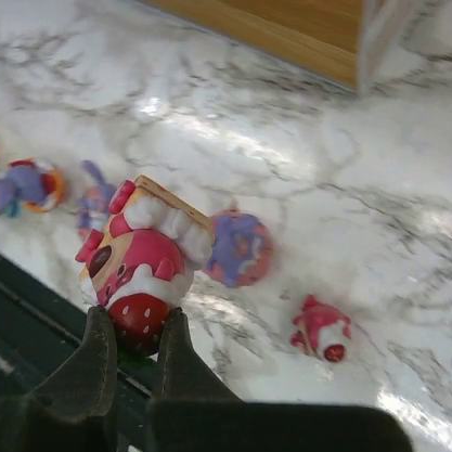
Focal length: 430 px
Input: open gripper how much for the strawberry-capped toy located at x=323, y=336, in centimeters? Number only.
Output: 4.1
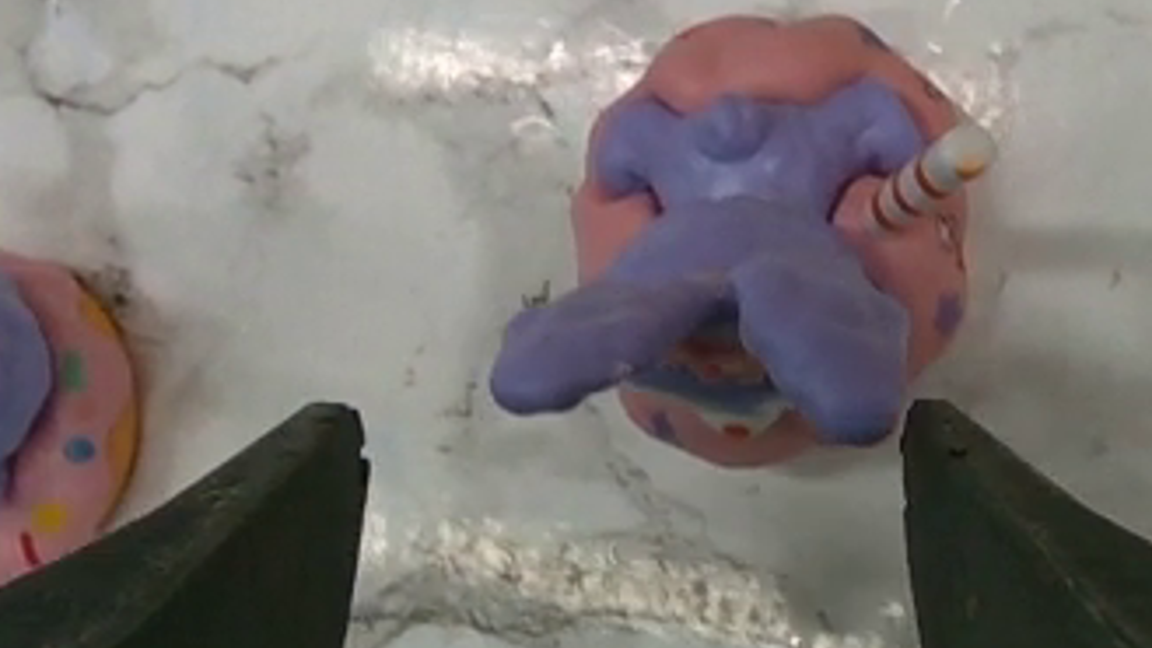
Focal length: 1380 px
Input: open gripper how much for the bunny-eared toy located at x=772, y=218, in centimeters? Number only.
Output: 5.6
